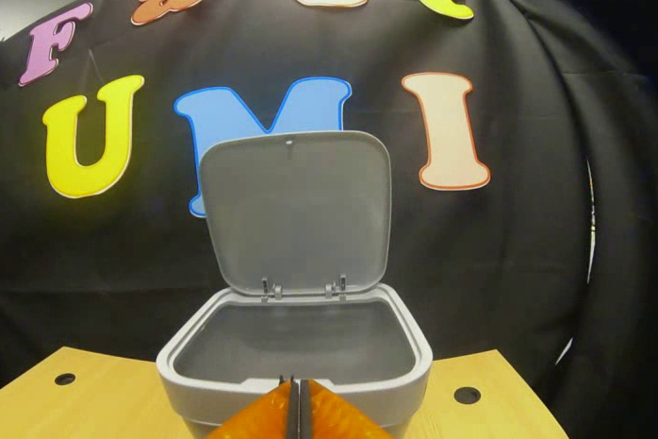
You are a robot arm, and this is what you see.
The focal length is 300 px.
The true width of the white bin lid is 7.6 inches.
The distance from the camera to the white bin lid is 11.6 inches.
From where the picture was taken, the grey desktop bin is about 13.8 inches away.
